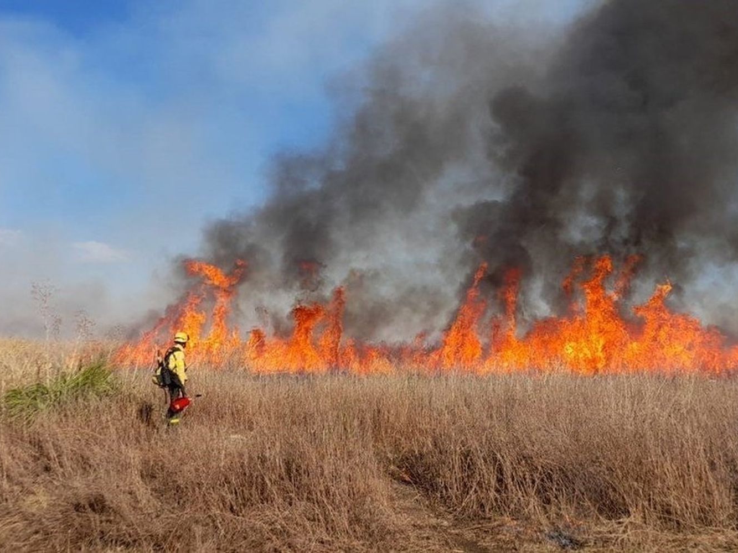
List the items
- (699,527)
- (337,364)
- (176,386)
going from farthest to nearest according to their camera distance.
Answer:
1. (337,364)
2. (176,386)
3. (699,527)

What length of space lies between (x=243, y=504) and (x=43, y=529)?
1854 mm

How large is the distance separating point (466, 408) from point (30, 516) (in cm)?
622

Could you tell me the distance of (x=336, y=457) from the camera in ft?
21.8

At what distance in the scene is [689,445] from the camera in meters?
5.71

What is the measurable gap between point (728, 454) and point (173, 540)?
228 inches

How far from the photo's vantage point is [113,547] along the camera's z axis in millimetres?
5129

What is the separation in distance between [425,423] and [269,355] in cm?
1262

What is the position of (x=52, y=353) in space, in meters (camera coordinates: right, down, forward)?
(-6.51, 1.59, 11.68)

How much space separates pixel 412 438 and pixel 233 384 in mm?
5202

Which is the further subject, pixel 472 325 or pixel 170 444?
pixel 472 325

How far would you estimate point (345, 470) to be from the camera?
603cm

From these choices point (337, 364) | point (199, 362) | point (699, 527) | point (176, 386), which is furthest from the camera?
point (337, 364)

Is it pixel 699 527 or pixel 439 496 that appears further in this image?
pixel 439 496

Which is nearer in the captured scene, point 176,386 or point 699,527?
point 699,527

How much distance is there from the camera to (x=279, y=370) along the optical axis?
19407mm

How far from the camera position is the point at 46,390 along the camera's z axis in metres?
10.0

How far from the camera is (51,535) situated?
534cm

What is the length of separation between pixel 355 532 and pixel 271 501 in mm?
1038

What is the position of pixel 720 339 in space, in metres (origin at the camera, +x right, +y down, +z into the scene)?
(12.43, 2.25, 19.43)

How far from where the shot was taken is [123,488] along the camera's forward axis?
19.5 feet

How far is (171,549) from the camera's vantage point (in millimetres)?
5020

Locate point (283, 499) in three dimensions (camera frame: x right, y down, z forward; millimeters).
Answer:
(-902, 2356, 5914)
